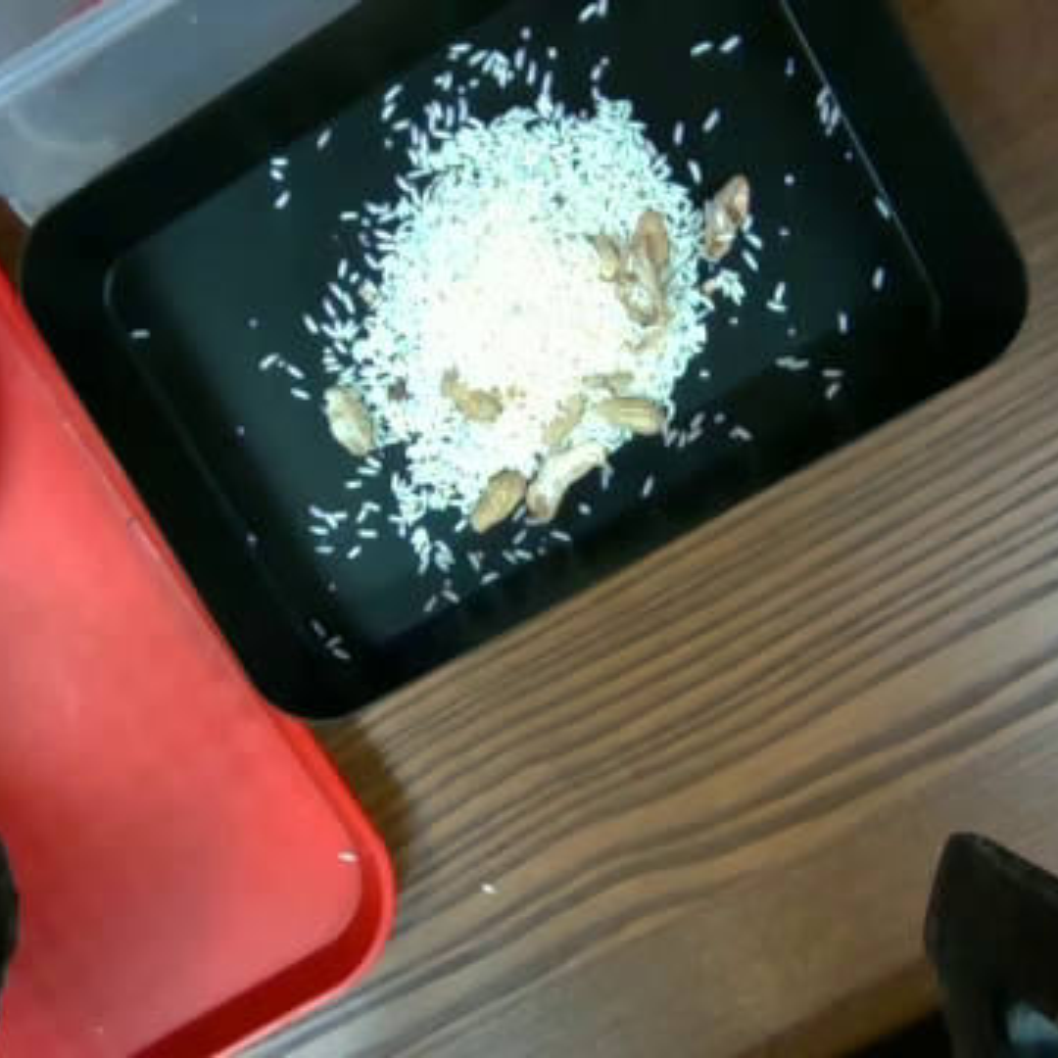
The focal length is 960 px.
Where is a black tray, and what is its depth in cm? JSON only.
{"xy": [174, 274], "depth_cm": 33.4}
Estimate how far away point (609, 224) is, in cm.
31.9
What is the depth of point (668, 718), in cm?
34.7
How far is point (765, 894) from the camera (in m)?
0.353
